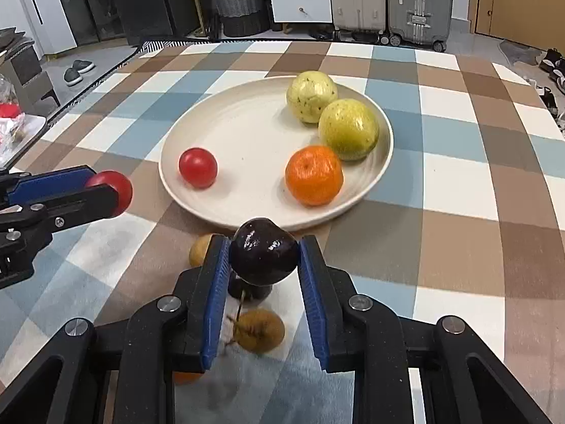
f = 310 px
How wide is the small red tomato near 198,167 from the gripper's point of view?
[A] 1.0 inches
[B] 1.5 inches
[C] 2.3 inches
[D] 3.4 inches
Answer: [B] 1.5 inches
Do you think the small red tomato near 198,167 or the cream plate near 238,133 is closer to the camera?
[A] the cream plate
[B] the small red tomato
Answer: [B] the small red tomato
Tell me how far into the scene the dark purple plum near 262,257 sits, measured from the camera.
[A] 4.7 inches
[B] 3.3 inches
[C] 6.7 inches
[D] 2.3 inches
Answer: [A] 4.7 inches
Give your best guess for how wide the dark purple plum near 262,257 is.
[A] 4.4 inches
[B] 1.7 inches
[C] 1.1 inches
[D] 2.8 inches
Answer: [C] 1.1 inches
